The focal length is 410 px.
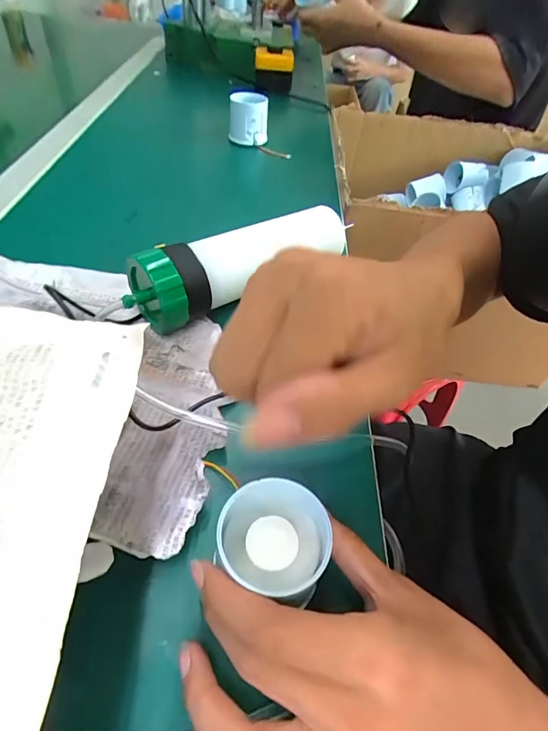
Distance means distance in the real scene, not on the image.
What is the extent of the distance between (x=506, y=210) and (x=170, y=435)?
0.995 ft

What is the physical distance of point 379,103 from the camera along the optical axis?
6.348 feet

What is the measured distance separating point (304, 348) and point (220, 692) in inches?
5.52

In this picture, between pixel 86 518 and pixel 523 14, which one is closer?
pixel 86 518

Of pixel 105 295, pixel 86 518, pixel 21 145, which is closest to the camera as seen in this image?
pixel 86 518

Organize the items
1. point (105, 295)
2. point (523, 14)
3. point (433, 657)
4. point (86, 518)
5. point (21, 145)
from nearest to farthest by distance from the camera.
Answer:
1. point (86, 518)
2. point (433, 657)
3. point (105, 295)
4. point (523, 14)
5. point (21, 145)

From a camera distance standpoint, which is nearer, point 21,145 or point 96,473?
point 96,473

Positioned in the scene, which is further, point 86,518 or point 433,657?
point 433,657

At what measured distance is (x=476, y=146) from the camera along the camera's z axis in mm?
750

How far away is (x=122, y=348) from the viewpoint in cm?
19.2

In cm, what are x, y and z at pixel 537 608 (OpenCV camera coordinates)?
(18.9, 17.4, 29.3)

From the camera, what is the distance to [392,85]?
1.987 m

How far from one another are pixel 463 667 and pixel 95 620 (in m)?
0.163

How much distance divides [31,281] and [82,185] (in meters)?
0.396

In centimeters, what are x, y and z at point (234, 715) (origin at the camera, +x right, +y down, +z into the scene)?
(-1.5, 13.1, 15.3)

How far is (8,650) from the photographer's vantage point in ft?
0.369

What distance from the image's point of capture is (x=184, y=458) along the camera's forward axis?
0.249m

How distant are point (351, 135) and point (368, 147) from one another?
0.129ft

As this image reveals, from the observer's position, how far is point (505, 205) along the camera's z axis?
1.063 ft

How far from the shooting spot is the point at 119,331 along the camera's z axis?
0.659ft

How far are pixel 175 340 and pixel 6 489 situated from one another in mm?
185

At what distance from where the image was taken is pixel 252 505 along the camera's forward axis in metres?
0.199

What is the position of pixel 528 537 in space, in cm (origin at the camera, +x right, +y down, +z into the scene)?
(18.0, 12.2, 29.1)
